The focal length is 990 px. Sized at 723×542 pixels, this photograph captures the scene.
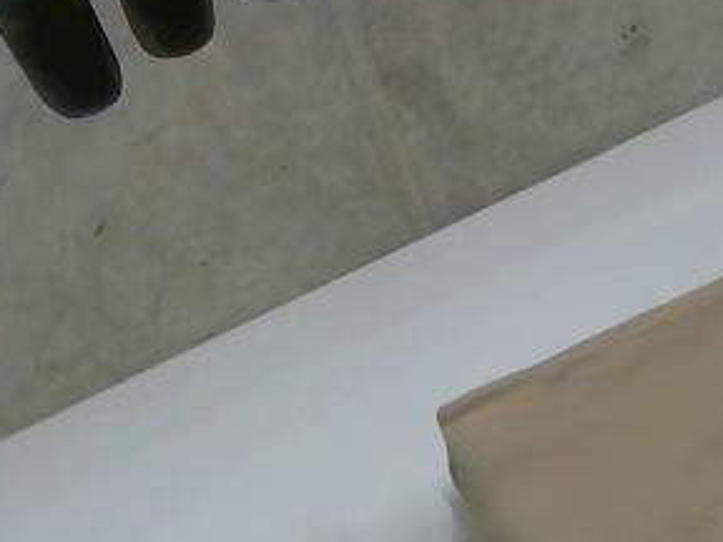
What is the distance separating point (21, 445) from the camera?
2.106ft

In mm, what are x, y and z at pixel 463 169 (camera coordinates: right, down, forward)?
(77, -75, 734)

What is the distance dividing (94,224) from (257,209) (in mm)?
108

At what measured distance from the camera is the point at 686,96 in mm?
771

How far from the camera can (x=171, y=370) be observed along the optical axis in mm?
666

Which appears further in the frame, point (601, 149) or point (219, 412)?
point (601, 149)

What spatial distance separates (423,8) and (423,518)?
1.474 ft

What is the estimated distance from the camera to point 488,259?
0.62 m

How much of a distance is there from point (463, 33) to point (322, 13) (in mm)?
104

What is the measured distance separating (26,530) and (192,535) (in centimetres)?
12.6

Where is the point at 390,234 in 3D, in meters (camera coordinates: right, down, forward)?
(0.022, -0.026, 0.727)

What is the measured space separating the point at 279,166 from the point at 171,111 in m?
0.08

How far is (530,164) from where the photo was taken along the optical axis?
74.7 centimetres

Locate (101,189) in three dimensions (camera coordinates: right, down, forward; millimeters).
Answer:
(-170, -53, 671)

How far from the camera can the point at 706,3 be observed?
0.76m

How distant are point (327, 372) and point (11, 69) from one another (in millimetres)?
291

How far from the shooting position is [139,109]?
669 mm

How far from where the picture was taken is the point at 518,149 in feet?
2.44

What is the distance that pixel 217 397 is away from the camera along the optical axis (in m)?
0.57
